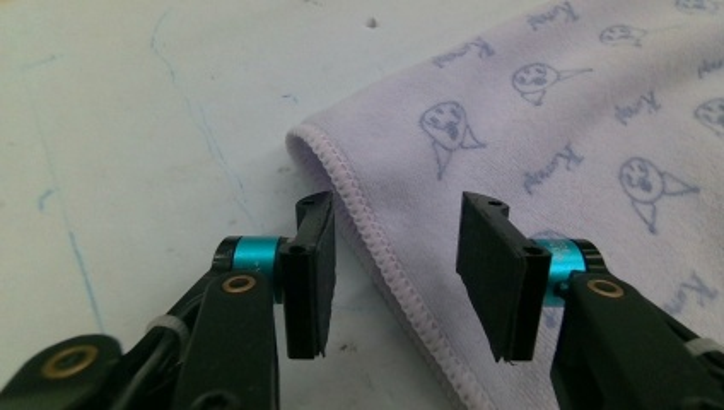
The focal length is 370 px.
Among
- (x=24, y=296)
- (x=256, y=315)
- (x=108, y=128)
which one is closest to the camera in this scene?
(x=256, y=315)

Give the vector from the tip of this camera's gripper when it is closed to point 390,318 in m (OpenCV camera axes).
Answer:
(-0.001, 0.027, 0.000)

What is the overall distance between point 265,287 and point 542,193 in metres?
0.10

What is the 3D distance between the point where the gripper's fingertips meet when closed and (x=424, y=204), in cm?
1.2

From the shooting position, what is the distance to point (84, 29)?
0.542ft

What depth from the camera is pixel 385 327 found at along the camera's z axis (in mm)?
113

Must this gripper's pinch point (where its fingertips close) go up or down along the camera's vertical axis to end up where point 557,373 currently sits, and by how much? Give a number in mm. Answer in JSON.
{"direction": "down", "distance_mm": 26}

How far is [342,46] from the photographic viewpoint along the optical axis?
0.17 m

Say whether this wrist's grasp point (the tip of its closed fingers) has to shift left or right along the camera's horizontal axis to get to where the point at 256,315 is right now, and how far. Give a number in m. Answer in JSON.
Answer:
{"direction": "left", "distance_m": 0.027}

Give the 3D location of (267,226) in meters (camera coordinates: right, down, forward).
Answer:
(-0.032, 0.007, 0.126)

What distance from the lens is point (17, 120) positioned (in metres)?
0.14

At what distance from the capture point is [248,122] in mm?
145

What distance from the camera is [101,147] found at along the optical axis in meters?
0.14

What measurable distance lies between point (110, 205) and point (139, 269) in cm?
2.7

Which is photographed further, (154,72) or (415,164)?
(154,72)

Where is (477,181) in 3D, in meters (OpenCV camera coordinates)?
(0.039, -0.008, 0.125)

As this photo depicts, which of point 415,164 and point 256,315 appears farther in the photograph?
point 415,164

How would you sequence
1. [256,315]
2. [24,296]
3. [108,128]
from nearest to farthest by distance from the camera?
[256,315] < [24,296] < [108,128]

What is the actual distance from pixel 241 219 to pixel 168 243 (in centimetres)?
2.5

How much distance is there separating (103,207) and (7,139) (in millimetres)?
51

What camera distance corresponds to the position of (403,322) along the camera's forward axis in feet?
0.37

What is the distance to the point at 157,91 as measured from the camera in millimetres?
150

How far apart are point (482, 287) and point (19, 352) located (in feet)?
0.42

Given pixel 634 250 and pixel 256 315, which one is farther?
pixel 634 250

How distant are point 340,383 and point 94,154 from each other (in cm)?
12.0

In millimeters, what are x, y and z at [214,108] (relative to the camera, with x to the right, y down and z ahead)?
(-59, -39, 147)

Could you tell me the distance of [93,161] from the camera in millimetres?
135
